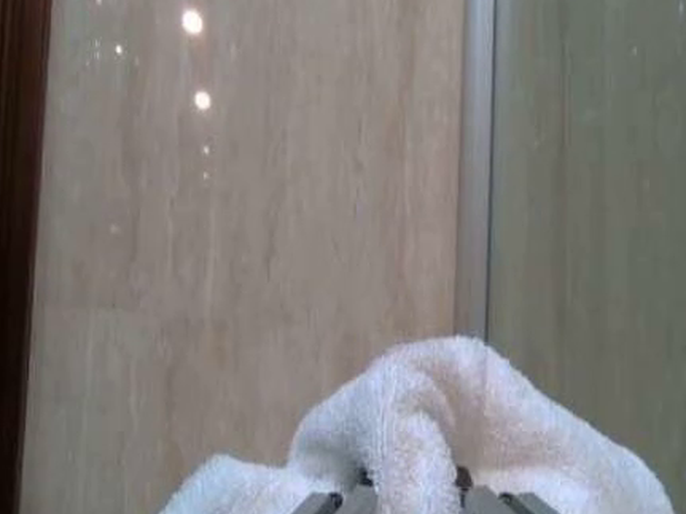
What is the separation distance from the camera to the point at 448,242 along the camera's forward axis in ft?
2.413

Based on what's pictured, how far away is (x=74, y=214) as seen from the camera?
631 millimetres

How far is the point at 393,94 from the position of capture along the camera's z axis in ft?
2.427

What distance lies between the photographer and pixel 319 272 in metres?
0.689

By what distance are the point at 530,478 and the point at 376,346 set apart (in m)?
0.510

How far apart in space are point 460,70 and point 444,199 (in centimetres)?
14.9

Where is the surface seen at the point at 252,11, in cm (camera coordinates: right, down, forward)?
(-11.5, -23.8, 70.3)

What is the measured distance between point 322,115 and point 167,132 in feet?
0.641

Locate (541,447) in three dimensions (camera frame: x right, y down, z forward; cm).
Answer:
(7.9, 5.6, 19.4)

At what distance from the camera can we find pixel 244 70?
69.3 cm

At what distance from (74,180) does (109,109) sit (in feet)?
0.249

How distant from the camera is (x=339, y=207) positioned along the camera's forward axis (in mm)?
705

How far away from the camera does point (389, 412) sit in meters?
0.183

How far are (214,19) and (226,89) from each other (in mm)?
68

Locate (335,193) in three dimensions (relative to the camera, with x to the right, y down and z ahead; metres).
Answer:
(-0.008, -0.064, 0.705)

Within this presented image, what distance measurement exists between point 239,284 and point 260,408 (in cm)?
12.0

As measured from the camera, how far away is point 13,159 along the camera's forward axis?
0.604 metres

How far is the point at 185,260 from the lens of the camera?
0.653 metres
